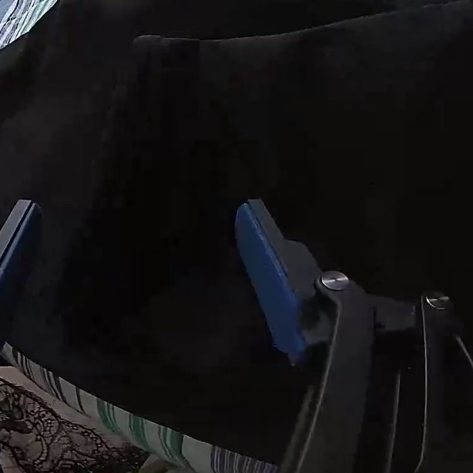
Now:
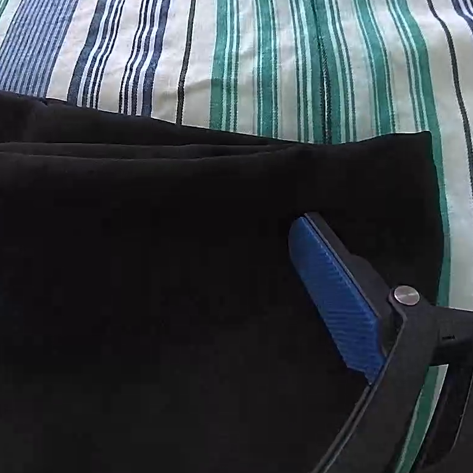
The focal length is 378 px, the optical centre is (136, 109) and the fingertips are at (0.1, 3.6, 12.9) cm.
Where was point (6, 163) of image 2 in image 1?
[449, 11]
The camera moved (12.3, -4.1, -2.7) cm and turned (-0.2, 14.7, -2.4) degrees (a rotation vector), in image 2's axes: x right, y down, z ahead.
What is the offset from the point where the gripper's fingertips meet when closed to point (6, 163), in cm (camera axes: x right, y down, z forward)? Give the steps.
In image 1: (449, 11)
Lens distortion: too large to triangulate
Depth by eye ≈ 14.3 cm
Right of the camera ≈ -5.2 cm
Down from the camera ≈ 2.1 cm
Offset = (right, down, depth) − fingertips = (-5.2, 2.1, 14.3) − (0.1, 3.6, 12.9) = (-5.3, -1.5, 1.4) cm
Would closing now pinch that exact spot? no
